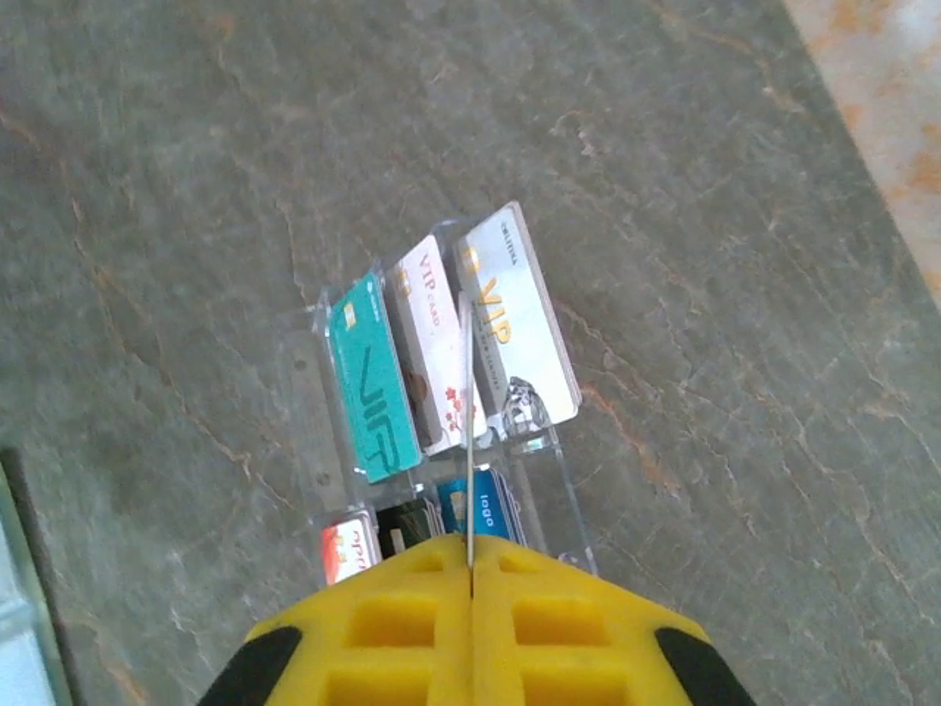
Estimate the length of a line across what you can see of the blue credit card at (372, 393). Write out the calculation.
Real size ≈ 8.6 cm
Opposite edges: (349, 292), (392, 474)
Size in the image = √((392 − 349)² + (474 − 292)²) = 187 px
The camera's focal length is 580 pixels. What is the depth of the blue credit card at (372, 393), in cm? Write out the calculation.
Distance from the camera = focal length × real size / size in the image = 580 × 8.6 / 187 = 26.7 cm
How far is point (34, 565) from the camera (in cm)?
25.8
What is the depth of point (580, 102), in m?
0.393
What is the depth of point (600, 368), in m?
0.337
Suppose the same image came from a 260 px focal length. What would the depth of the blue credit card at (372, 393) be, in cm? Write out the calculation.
Distance from the camera = focal length × real size / size in the image = 260 × 8.6 / 187 = 12.0 cm
